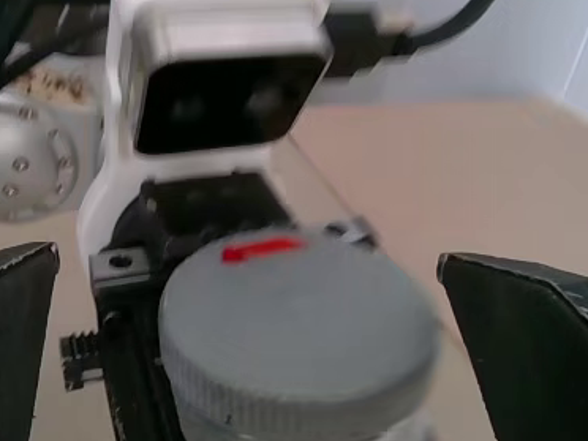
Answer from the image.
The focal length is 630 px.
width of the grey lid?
about 4.4 centimeters
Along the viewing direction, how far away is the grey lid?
about 9.7 centimeters
